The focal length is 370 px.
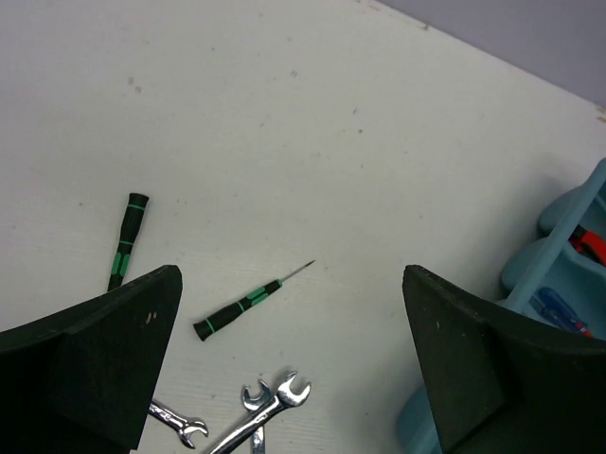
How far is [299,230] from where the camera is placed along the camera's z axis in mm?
417

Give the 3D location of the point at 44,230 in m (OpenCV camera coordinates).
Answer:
(-0.234, -0.002, 0.328)

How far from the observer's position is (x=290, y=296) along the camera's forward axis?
1.312 ft

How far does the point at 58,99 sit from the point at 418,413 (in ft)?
1.566

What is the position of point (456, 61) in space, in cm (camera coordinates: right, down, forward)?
(23.0, -26.0, 55.6)

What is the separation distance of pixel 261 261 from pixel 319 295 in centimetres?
7.5

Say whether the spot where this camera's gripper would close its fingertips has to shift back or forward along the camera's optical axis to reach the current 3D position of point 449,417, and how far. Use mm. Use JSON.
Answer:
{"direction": "back", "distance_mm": 45}

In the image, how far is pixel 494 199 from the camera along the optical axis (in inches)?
21.05

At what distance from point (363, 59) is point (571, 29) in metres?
0.312

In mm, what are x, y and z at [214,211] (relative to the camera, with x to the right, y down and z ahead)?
(-95, -22, 386)

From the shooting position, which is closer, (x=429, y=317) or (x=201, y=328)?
(x=429, y=317)

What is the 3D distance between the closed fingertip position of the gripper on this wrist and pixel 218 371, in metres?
0.256

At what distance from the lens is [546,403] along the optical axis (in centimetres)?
6.2

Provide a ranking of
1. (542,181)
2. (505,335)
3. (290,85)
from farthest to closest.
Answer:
(542,181) > (290,85) > (505,335)

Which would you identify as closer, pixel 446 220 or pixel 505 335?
pixel 505 335

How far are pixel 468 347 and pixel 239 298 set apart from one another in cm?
31.0

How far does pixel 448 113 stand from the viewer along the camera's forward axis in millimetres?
531

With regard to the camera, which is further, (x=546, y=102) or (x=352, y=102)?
(x=546, y=102)

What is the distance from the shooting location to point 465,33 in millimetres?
550

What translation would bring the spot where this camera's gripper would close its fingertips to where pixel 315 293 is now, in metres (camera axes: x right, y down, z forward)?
(0.017, 0.052, 0.262)

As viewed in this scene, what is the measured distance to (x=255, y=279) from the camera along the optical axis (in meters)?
0.389

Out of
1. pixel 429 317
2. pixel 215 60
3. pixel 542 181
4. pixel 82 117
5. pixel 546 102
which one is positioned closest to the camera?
pixel 429 317

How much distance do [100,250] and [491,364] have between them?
0.349m

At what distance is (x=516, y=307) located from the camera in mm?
393

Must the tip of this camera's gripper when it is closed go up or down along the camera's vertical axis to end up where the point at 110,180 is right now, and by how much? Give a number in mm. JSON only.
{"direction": "up", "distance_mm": 67}

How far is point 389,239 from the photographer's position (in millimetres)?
458

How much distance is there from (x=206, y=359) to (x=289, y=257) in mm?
133
